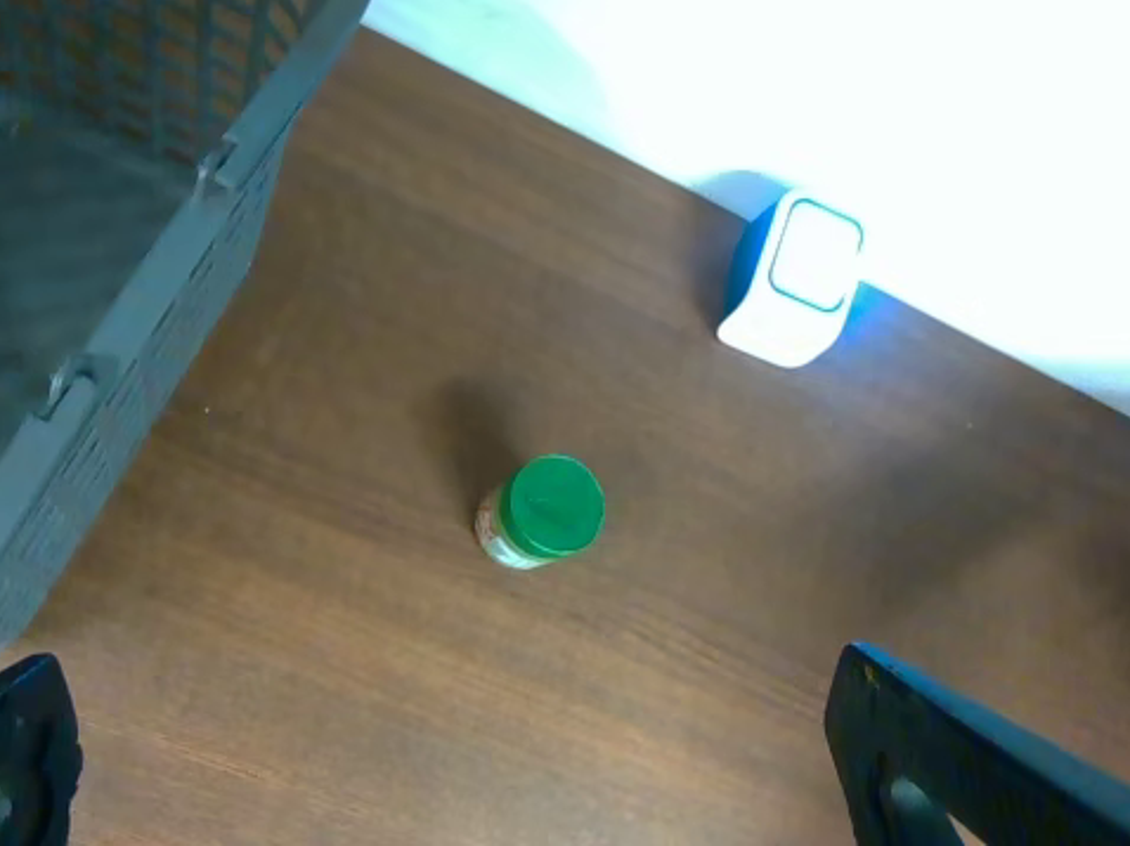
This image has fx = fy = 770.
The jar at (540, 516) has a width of 6cm.
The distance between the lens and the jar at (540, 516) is 49cm.
